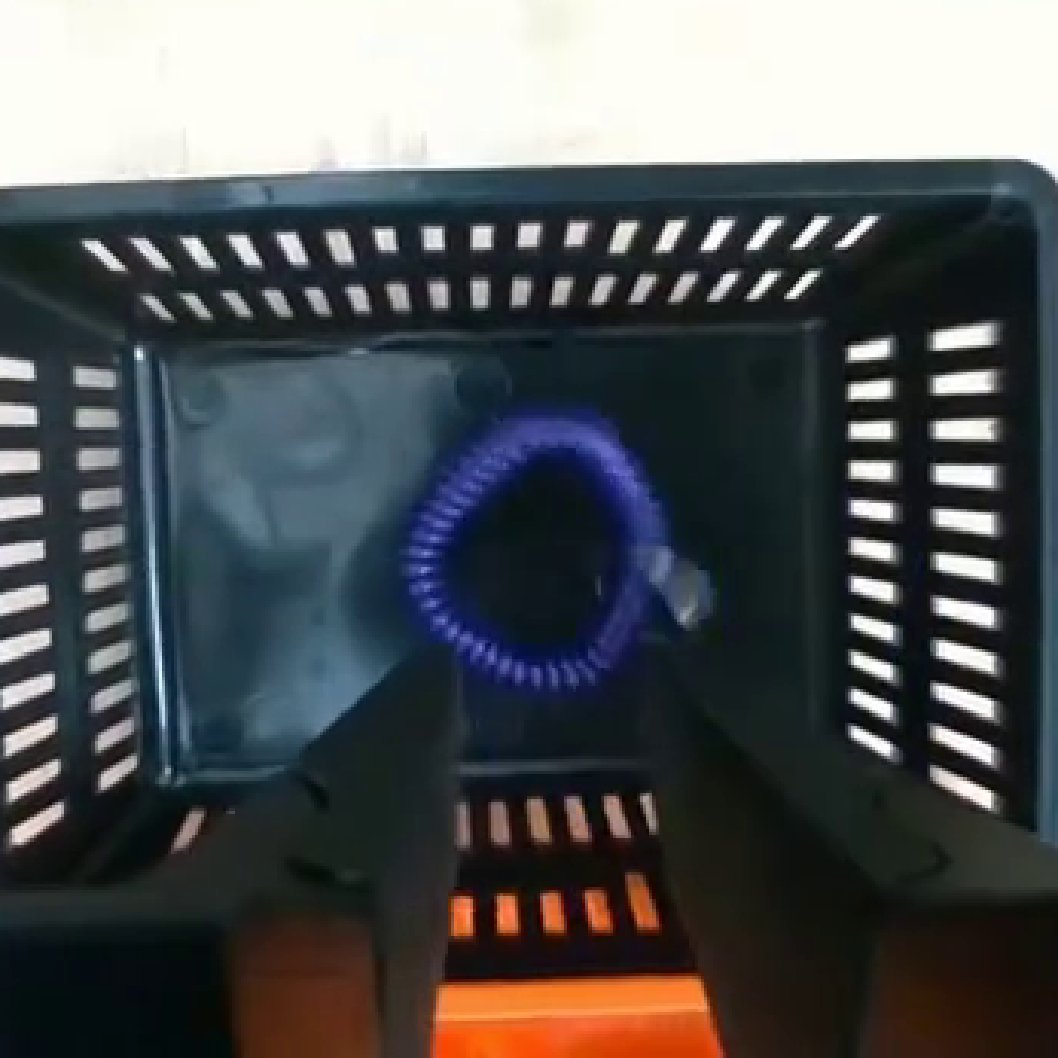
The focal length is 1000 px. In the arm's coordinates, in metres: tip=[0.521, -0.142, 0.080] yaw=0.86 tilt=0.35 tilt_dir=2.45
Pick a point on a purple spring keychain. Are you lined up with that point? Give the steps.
Purple spring keychain: pixel (535, 556)
Going straight down, the gripper lands at: (526, 611)
Gap right in the picture ≈ 0.001 m
Gap up in the picture ≈ 0.010 m
Picture right, in the arm's axes = (cos(yaw), sin(yaw)) = (cos(0.86), sin(0.86)) = (0.652, 0.758)
Picture up, in the arm's axes = (-sin(yaw), cos(yaw)) = (-0.758, 0.652)
Move = gap right × picture right + gap up × picture up = 0.001 × (0.652, 0.758) + 0.010 × (-0.758, 0.652) = (-0.007, 0.007) m
Target = tip + move = (0.521, -0.142) + (-0.007, 0.007) = (0.514, -0.135) m
Distance to move = √((-0.007)² + 0.007²) = 0.010 m
Lined up (within 0.02 m)? 0.010 < 0.02, so yes
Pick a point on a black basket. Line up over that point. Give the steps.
Black basket: pixel (28, 541)
Going straight down, the gripper lands at: (526, 611)
Gap right in the picture ≈ -0.079 m
Gap up in the picture ≈ 0.014 m
Picture right, in the arm's axes = (cos(yaw), sin(yaw)) = (cos(0.86), sin(0.86)) = (0.652, 0.758)
Picture up, in the arm's axes = (-sin(yaw), cos(yaw)) = (-0.758, 0.652)
Move = gap right × picture right + gap up × picture up = -0.079 × (0.652, 0.758) + 0.014 × (-0.758, 0.652) = (-0.062, -0.051) m
Target = tip + move = (0.521, -0.142) + (-0.062, -0.051) = (0.459, -0.193) m
Distance to move = √((-0.062)² + (-0.051)²) = 0.080 m
Lined up before the move (within 0.02 m)? 0.080 ≥ 0.02, so no
